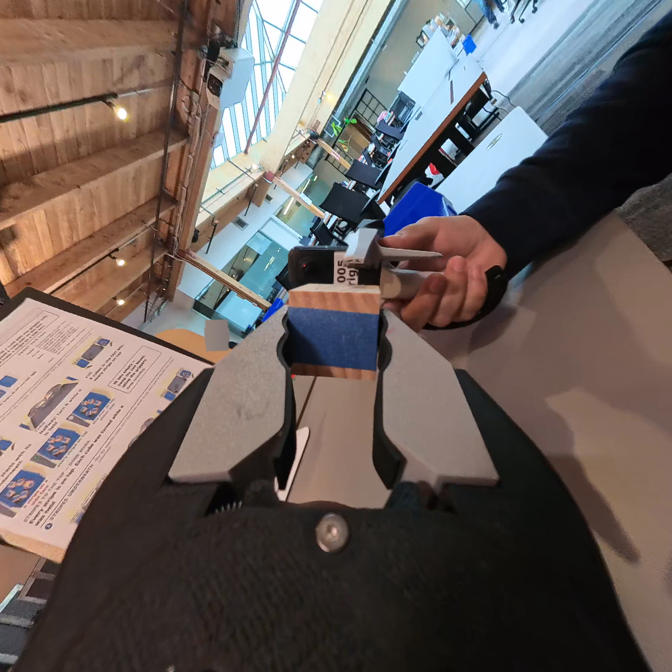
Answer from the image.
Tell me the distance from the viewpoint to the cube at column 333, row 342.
It's 12.1 cm away.
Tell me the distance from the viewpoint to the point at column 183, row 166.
It's 467.6 cm away.
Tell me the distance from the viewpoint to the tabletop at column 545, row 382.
It's 21.7 cm away.
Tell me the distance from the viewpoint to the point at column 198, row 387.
It's 8.5 cm away.
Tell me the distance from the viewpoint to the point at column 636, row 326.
It's 18.8 cm away.
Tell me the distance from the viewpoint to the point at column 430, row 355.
It's 10.0 cm away.
